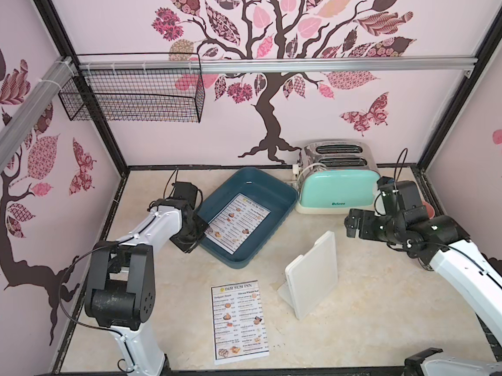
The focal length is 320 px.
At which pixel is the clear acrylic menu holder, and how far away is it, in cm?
(311, 277), 75.5 cm
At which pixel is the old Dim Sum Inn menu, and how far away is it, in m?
(238, 317), 0.871 m
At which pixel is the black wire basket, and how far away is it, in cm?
(131, 89), 96.7 cm
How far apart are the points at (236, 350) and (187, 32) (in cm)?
87.3
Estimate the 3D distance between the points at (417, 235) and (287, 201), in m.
0.59
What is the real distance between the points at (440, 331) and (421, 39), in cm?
83.0
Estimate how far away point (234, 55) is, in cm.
94.1
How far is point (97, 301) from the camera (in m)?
0.49
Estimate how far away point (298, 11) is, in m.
0.85
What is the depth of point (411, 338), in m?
0.83
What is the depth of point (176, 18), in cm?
85.8
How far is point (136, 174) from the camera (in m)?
1.23
